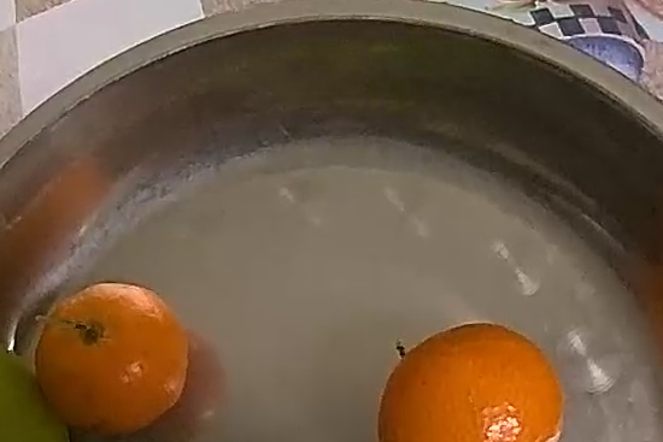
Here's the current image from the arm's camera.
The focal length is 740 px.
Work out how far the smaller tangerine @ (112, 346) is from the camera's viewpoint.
About 16.5 centimetres.
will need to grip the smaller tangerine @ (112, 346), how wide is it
About 3.7 centimetres.
